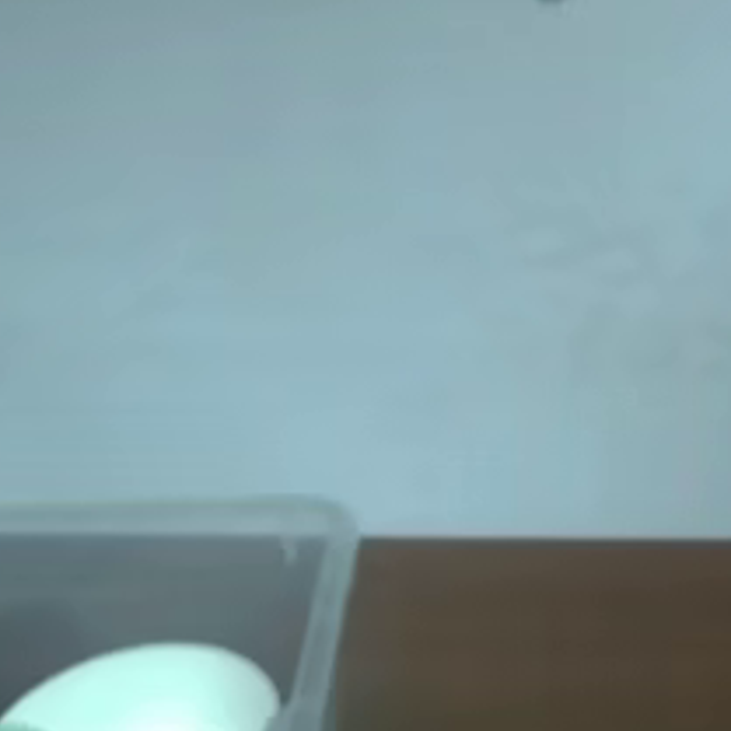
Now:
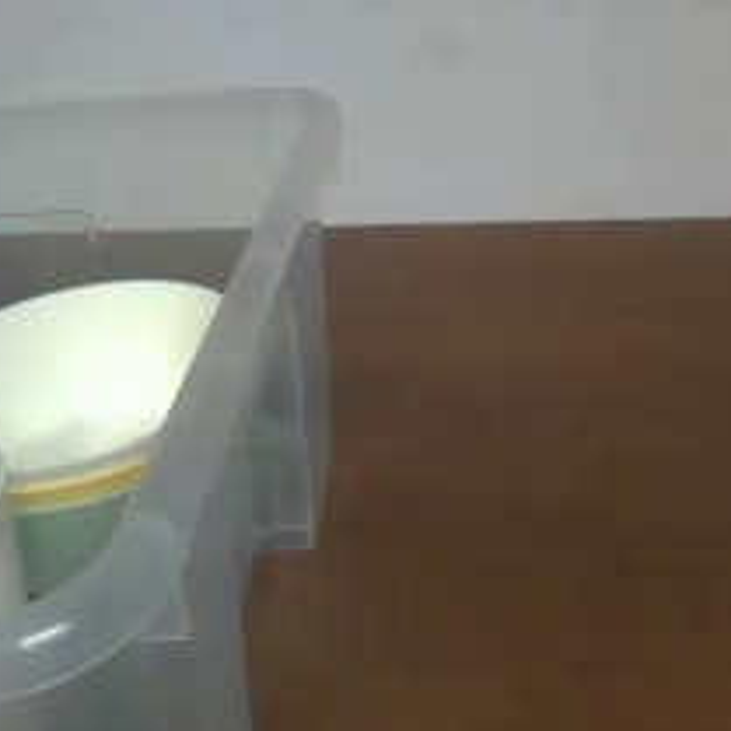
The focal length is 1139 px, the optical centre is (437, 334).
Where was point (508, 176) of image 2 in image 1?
[486, 500]
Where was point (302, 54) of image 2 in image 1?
[310, 395]
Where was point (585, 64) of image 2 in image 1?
[553, 412]
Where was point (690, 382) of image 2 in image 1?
[641, 723]
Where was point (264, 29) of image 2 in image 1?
[278, 374]
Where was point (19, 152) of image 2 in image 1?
[87, 538]
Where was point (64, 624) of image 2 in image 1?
out of view
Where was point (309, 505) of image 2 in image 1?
out of view
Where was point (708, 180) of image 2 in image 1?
[658, 508]
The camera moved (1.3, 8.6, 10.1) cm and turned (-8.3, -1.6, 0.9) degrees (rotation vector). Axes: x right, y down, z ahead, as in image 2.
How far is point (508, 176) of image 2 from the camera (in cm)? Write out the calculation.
In image 1: (486, 500)
Lens distortion: small
Without the rotation = (486, 500) rotated by (8.3, 1.6, -0.9) degrees = (519, 333)
Disparity in y = 333 - 176 = 157 px
Pixels from centre = 333 - 334 = -1 px
Depth = (focal length * move down - pixels from centre * move ahead) / disparity = (1139 * 8.6 - (-1) * 10.1) / 157 = (9795.4 - (-10.1)) / 157 = 9805.5 / 157 = 62.5 cm
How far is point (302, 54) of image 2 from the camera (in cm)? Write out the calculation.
In image 1: (310, 395)
Lens distortion: small
Without the rotation = (310, 395) rotated by (8.3, 1.6, -0.9) degrees = (342, 231)
Disparity in y = 231 - 54 = 177 px
Pixels from centre = 231 - 334 = -103 px
Depth = (focal length * move down - pixels from centre * move ahead) / disparity = (1139 * 8.6 - (-103) * 10.1) / 177 = (9795.4 - (-1040.3)) / 177 = 10835.7 / 177 = 61.2 cm
